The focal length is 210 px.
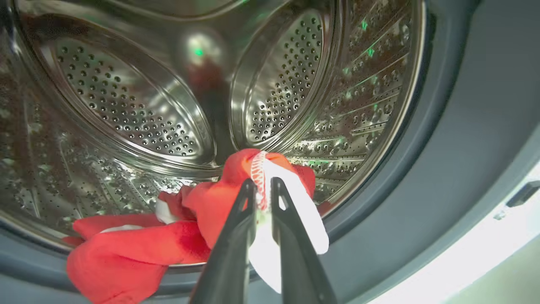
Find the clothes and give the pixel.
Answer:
[211,202]

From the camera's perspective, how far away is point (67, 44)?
254 mm

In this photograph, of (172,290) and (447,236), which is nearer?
(447,236)

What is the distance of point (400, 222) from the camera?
0.163 m

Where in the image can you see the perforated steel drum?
(139, 105)

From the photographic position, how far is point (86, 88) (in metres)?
0.286

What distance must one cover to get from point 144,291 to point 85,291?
43 millimetres

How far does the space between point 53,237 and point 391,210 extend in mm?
289

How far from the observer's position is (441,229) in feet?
0.439

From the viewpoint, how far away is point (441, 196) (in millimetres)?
135

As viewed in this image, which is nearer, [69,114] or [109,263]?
[109,263]

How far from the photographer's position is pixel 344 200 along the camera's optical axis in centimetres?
22.7

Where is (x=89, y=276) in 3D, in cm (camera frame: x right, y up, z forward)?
(-14.0, -10.1, 15.8)

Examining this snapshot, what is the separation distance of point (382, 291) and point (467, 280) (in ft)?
0.301

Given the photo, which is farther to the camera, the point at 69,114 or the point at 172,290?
the point at 69,114

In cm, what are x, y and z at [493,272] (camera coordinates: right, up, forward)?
(20.2, -11.1, 17.1)

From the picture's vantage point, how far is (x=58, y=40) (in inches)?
9.62

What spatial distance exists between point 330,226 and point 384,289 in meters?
0.075

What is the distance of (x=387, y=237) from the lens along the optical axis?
171mm
